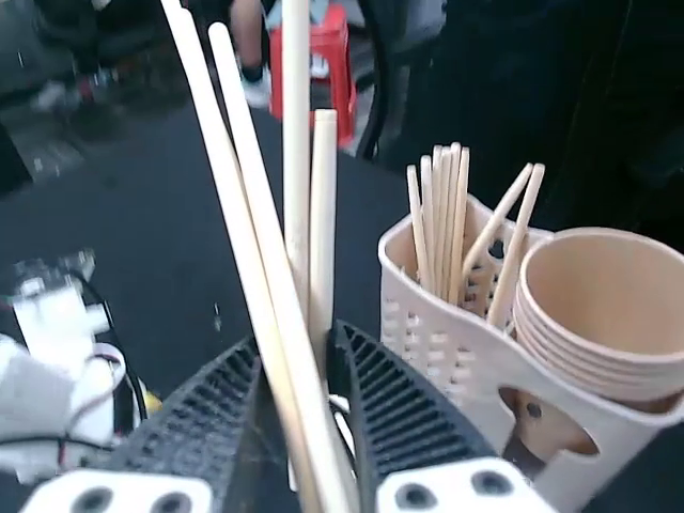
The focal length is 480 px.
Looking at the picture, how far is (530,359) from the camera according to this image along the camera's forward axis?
0.216 meters

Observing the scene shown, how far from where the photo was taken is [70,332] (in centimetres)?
40.4

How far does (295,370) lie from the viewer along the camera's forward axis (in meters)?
0.110

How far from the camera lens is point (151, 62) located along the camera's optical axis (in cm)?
189.8

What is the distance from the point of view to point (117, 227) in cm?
48.4

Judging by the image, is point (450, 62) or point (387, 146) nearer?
point (450, 62)

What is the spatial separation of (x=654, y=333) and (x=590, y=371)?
49 millimetres

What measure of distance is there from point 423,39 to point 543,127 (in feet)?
0.781

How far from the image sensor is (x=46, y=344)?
1.303 ft

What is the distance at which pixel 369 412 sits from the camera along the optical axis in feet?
0.306

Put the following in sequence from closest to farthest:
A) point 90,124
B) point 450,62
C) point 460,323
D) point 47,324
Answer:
point 460,323, point 47,324, point 450,62, point 90,124

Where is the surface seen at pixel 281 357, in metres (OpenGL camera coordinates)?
(-0.013, -0.025, -0.112)

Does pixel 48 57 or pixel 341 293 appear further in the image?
pixel 48 57

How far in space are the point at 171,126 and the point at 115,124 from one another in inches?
54.18

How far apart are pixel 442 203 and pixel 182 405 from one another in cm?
21.6

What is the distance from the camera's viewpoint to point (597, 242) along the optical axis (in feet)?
0.749

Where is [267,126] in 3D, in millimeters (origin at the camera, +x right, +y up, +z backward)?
(-85, 153, -604)
